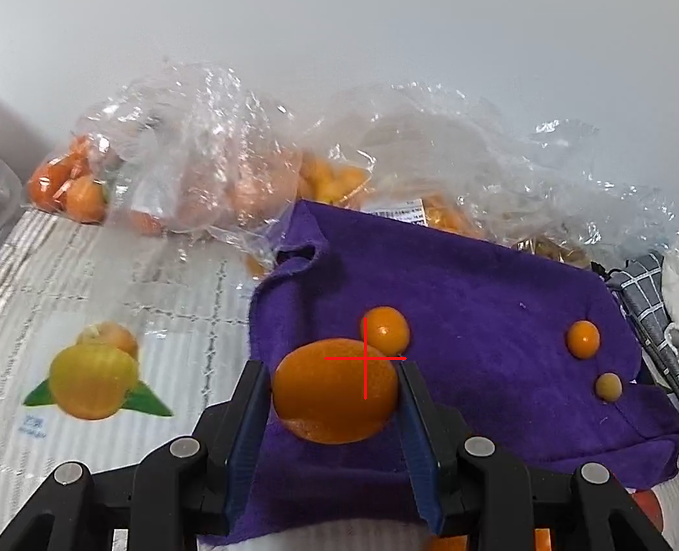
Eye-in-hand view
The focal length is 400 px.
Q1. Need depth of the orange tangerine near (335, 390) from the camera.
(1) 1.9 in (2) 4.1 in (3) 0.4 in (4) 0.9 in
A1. 2

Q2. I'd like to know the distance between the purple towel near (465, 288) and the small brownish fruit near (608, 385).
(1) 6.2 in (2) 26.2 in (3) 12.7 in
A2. 1

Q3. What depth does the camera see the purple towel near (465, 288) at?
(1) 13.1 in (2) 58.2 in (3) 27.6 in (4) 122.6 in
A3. 1

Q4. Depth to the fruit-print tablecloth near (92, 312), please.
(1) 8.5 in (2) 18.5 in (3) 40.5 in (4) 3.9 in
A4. 1

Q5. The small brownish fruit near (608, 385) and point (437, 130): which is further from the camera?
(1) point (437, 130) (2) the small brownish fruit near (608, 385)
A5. 1

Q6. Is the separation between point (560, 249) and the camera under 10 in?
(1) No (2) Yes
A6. 1

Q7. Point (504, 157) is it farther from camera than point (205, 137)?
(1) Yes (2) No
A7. 1

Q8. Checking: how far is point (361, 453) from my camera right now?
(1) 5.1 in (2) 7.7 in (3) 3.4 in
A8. 2

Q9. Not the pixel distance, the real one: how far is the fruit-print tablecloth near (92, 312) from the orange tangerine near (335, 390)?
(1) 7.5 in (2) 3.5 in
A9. 1

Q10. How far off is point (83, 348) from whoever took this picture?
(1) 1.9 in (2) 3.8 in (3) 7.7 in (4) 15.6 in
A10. 3

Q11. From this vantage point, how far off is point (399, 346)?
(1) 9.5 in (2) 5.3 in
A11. 1

